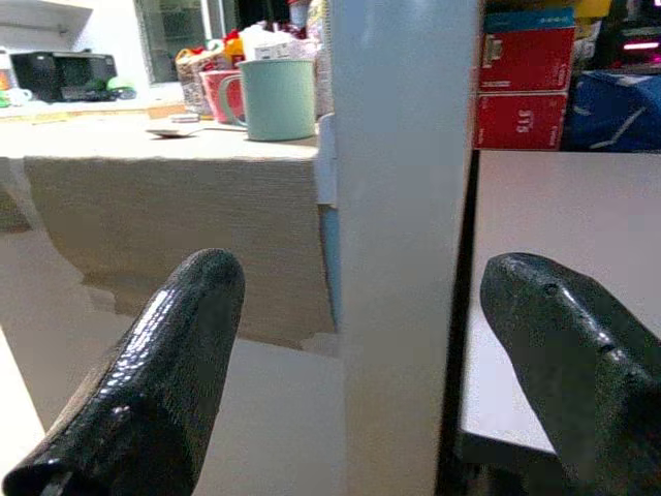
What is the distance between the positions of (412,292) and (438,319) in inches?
1.29

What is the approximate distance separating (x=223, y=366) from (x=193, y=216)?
1.097 ft

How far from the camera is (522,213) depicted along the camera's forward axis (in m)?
0.466

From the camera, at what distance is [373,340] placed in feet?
1.269

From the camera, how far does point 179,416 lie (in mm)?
62

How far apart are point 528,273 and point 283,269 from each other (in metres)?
0.315

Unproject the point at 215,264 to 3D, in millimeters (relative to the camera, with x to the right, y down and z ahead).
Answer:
(-24, 5, 88)

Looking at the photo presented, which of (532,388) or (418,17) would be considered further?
(418,17)

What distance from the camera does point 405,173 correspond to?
317mm

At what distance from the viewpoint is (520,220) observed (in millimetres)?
444

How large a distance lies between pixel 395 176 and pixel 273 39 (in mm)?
433

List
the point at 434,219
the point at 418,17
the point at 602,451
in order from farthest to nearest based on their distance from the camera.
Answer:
1. the point at 434,219
2. the point at 418,17
3. the point at 602,451

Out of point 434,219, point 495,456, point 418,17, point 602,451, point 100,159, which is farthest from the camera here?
point 100,159

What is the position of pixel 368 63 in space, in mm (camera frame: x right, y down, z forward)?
(28, -127, 296)

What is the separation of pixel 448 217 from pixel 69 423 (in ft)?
0.975

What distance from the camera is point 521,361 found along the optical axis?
0.087 m

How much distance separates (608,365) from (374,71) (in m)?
0.273

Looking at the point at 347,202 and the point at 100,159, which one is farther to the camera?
the point at 100,159

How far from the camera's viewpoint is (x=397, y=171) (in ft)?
1.044

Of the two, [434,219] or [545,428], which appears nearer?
[545,428]

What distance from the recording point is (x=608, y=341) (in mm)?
64

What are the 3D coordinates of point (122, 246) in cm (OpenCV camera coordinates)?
(-22.4, 0.4, 45.0)

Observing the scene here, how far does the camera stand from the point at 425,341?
0.369 m
